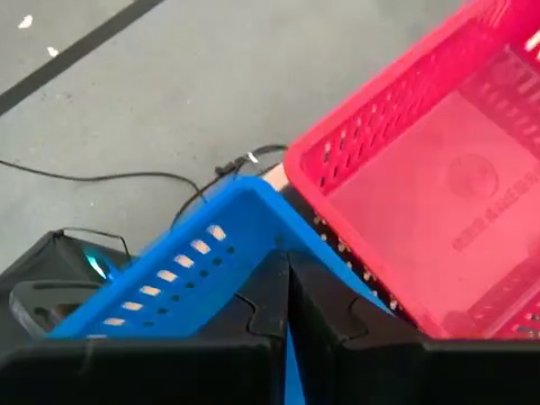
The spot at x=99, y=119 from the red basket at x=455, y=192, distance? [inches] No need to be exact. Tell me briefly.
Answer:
Around 50 in, point to point.
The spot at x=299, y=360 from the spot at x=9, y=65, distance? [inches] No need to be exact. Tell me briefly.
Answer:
Around 63 in, point to point.
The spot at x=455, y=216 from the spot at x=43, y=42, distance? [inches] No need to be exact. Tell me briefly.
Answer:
Around 62 in, point to point.
